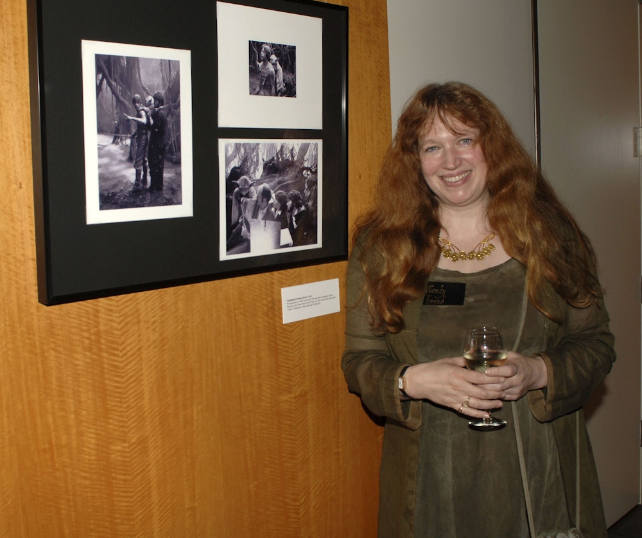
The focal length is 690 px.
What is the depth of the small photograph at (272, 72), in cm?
183.9
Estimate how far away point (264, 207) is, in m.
1.891
